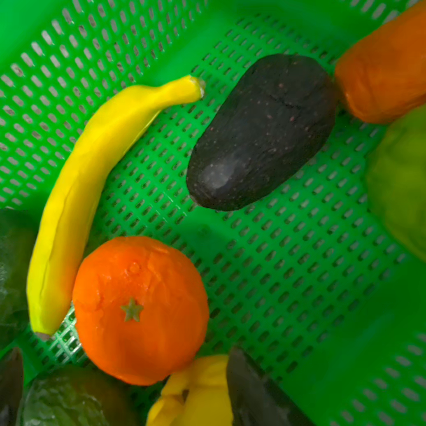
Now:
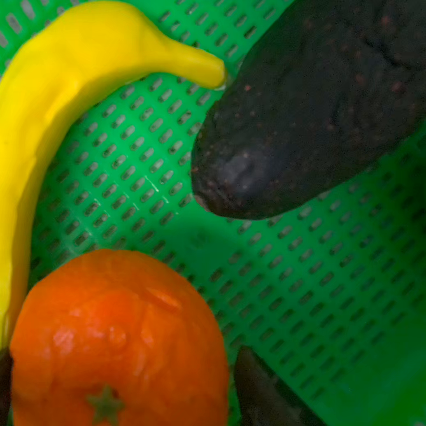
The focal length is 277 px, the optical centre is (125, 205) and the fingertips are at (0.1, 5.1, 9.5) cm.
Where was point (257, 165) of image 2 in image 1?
[218, 170]
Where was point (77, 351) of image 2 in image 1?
[113, 280]
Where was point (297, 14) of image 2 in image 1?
[237, 86]
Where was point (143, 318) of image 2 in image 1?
[148, 259]
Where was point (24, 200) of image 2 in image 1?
[76, 200]
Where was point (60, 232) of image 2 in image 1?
[108, 232]
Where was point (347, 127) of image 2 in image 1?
[266, 143]
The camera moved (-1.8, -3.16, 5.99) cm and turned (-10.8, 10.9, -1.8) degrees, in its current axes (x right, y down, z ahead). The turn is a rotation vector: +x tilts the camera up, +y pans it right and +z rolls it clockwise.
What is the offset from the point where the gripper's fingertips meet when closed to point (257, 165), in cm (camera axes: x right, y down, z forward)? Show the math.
In image 1: (218, 170)
Lens distortion: small
Corrected for the turn = (218, 170) rotated by (10.8, -10.9, 1.8) degrees = (167, 120)
Parallax in x = 167 - 257 = -90 px
Pixels from centre = 167 - 125 = 42 px
Depth = (focal length · move right - pixels from centre · move ahead) / parallax = (277 · (-1.8) - 42 · 5.99) / (-90) = (-498.6 - 251.58) / (-90) = -750.18 / (-90) = 8.3 cm
Right of the camera = (x - centre x) · depth / focal length = (257 - 125) · 8.3 / 277 = 4.0 cm
Down from the camera = (y - centre y) · depth / focal length = (165 - 205) · 8.3 / 277 = -1.2 cm
From the fingertips = (right, down, depth) - fingertips = (4.0, -1.2, 8.3) - (0.1, 5.1, 9.5) = (3.9, -6.3, -1.2) cm
Would the fingertips close on that exact spot? no
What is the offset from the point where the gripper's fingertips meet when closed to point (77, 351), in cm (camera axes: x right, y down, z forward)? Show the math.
In image 1: (113, 280)
Lens distortion: small
Corrected for the turn = (113, 280) rotated by (10.8, -10.9, 1.8) degrees = (59, 226)
Parallax in y = 226 - 351 = -125 px
Pixels from centre = 226 - 205 = 21 px
Depth = (focal length · move down - pixels from centre · move ahead) / parallax = (277 · (-3.16) - 21 · 5.99) / (-125) = (-875.32 - 125.79) / (-125) = -1001.11 / (-125) = 8.0 cm
Right of the camera ≈ -1.4 cm
Down from the camera ≈ 4.0 cm
From the fingertips = (right, down, depth) - fingertips = (-1.4, 4.0, 8.0) - (0.1, 5.1, 9.5) = (-1.5, -1.1, -1.5) cm
Would the fingertips close on that exact spot? maybe
